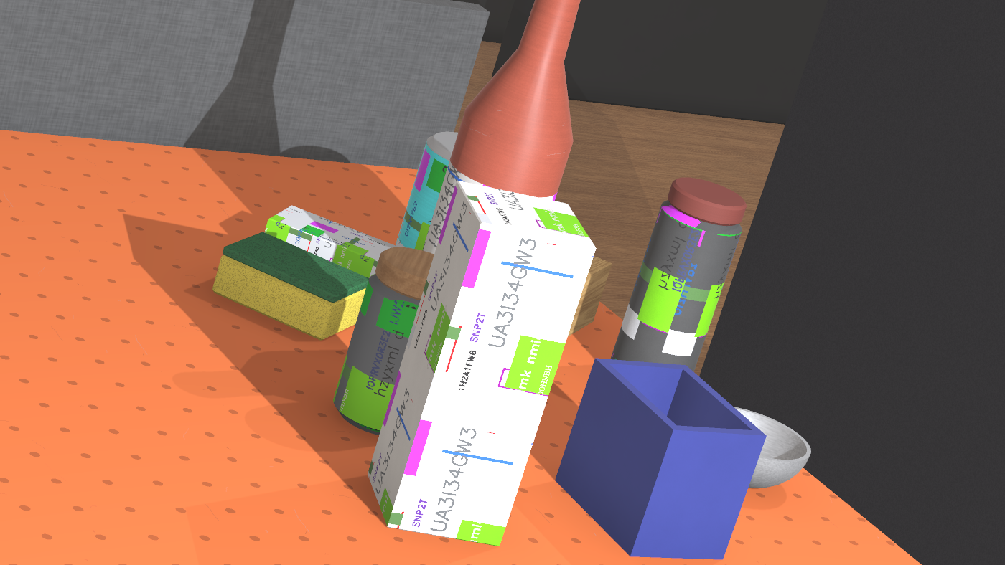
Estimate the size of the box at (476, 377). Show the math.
True span ≈ 21.3 cm
Edge pixels: (429, 533), (531, 196)
Span in pixels = √((531 − 429)² + (533 − 196)²) = 352 px
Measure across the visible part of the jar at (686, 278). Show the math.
True span ≈ 5.9 cm
Edge pixels: (642, 264), (721, 290)
Span in pixels = √((721 − 642)² + (290 − 264)²) = 83 px
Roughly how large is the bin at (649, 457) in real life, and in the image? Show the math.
True span ≈ 12.3 cm
Edge pixels: (570, 431), (747, 490)
Span in pixels = √((747 − 570)² + (490 − 431)²) = 187 px
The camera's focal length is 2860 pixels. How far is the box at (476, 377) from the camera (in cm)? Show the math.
Depth = focal length × true span ÷ span in pixels = 2860 × 21.3 ÷ 352 = 173.1 cm
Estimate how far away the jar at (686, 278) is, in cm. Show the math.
Depth = focal length × true span ÷ span in pixels = 2860 × 5.9 ÷ 83 = 203.3 cm
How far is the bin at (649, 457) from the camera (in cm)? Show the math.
Depth = focal length × true span ÷ span in pixels = 2860 × 12.3 ÷ 187 = 188.1 cm
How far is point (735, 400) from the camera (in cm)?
264.5
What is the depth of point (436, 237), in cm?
193.1
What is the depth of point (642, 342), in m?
2.05
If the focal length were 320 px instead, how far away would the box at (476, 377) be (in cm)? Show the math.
Depth = focal length × true span ÷ span in pixels = 320 × 21.3 ÷ 352 = 19.4 cm
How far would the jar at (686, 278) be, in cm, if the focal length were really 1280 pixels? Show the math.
Depth = focal length × true span ÷ span in pixels = 1280 × 5.9 ÷ 83 = 91.0 cm
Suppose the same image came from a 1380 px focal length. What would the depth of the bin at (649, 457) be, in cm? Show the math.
Depth = focal length × true span ÷ span in pixels = 1380 × 12.3 ÷ 187 = 90.8 cm
